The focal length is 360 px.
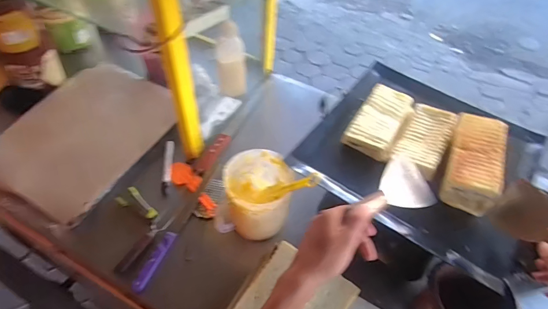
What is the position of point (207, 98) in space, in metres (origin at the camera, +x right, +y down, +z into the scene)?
(-0.172, -0.143, 0.914)

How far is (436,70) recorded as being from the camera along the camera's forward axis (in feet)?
8.74

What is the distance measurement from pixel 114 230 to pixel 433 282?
2.011 feet

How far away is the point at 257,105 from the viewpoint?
1000 millimetres

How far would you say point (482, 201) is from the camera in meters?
0.58

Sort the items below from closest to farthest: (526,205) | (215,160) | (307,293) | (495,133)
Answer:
(307,293)
(526,205)
(495,133)
(215,160)

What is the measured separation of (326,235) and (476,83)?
2.46 meters

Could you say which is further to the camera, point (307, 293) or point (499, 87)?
point (499, 87)

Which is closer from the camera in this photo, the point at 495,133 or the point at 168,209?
the point at 495,133

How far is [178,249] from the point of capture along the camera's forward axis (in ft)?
2.25

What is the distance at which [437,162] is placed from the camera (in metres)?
0.63

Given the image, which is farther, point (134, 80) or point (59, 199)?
point (134, 80)

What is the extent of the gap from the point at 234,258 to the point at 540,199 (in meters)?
0.53

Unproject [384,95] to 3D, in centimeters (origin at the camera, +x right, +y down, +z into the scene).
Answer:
(23.2, -12.5, 74.8)

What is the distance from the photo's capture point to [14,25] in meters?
0.78

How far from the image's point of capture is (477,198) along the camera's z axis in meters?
0.58

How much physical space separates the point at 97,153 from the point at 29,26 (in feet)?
1.09

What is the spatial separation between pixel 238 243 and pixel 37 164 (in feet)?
1.57

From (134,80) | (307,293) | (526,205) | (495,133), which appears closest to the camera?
(307,293)

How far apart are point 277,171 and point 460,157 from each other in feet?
1.09

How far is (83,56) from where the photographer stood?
106.9 cm

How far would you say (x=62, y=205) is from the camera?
728mm

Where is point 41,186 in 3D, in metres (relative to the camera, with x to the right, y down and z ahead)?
(-0.490, 0.066, 0.749)
